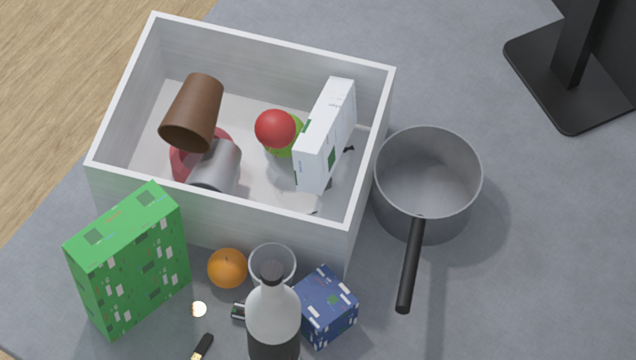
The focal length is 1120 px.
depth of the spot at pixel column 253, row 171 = 1.84 m
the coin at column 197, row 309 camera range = 1.71 m
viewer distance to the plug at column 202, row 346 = 1.67 m
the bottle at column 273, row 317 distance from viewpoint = 1.48 m
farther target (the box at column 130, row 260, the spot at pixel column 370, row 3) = the spot at pixel column 370, row 3
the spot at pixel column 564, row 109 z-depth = 1.91 m
